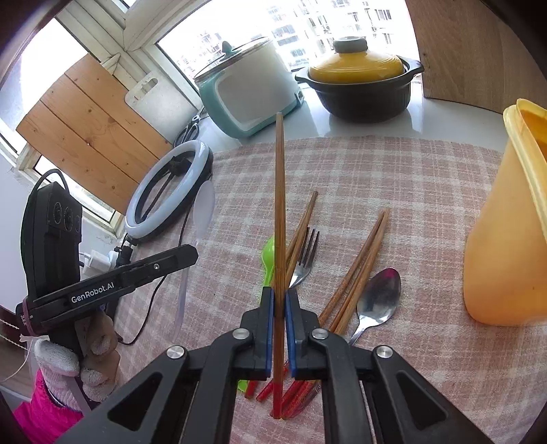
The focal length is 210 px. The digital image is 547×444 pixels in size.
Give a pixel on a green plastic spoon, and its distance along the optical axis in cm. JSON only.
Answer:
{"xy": [268, 254], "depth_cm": 21.9}

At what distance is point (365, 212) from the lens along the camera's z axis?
7.88 inches

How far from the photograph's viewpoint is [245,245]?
24.8 centimetres

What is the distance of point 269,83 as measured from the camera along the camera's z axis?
28.3 cm

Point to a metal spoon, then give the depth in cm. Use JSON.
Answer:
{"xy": [378, 297], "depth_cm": 15.3}

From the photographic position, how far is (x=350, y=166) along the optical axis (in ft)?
0.763

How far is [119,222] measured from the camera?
460 mm

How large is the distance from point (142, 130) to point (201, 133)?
0.170m

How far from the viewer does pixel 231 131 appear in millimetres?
316

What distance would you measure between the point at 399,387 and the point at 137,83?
0.704 m

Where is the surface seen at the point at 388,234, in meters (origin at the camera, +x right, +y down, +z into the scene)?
(0.108, -0.003, 0.180)

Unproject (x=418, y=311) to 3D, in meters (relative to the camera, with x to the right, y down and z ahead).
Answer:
(0.120, 0.062, 0.139)

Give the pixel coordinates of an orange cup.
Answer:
[509,239]

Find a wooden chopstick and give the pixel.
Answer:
(279, 191)

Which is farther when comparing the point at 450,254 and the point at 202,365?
the point at 450,254

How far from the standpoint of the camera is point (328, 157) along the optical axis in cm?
25.2

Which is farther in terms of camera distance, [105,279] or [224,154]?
[224,154]

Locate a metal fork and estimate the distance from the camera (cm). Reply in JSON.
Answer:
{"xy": [306, 256], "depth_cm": 20.7}

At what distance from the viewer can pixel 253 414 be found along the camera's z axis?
0.504 feet

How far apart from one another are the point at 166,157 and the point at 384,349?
548mm

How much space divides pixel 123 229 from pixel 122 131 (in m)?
0.259

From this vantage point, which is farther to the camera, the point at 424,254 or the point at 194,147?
the point at 194,147
